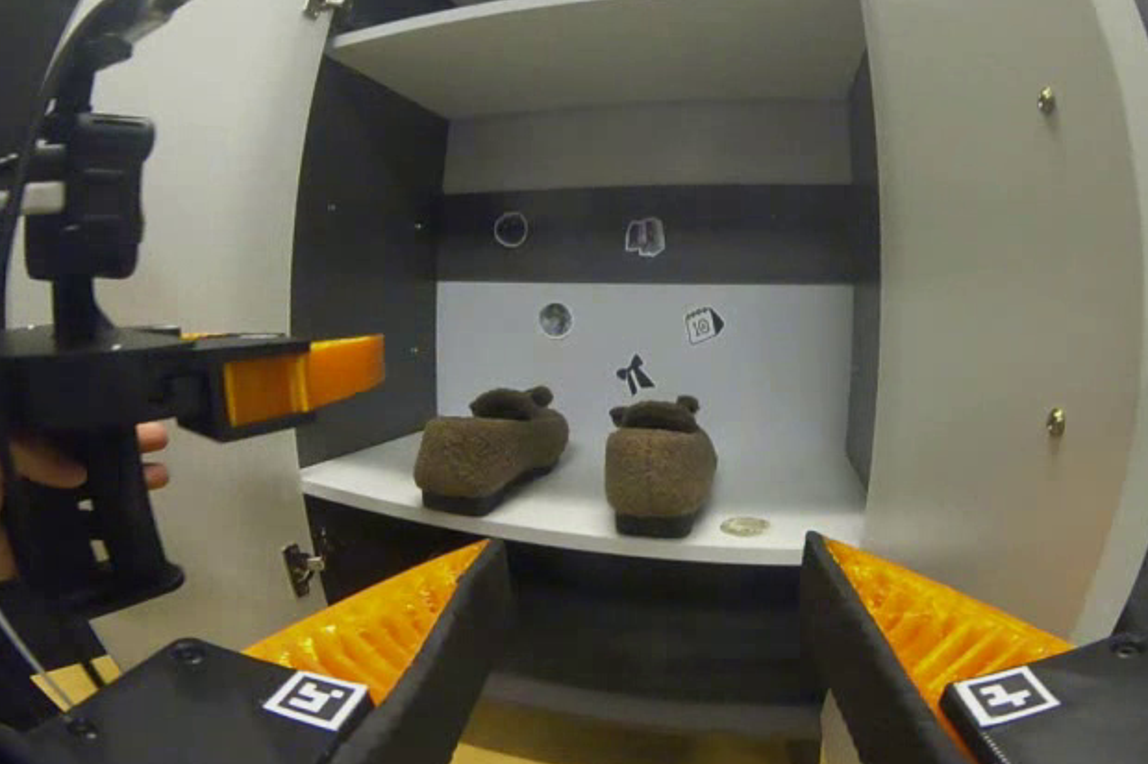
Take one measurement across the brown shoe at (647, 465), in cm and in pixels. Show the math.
Real size ≈ 7.9 cm
Endpoints: (607, 463), (714, 469)
Apparent size = √((714 - 607)² + (469 - 463)²) = 107 px
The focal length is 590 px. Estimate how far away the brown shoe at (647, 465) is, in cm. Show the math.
Distance = focal length × real size / apparent size = 590 × 7.9 / 107 = 43.6 cm
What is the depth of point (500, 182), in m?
0.68
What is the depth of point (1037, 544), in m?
0.13
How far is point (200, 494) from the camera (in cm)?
31.7
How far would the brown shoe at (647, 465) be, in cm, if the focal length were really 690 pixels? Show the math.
Distance = focal length × real size / apparent size = 690 × 7.9 / 107 = 50.9 cm
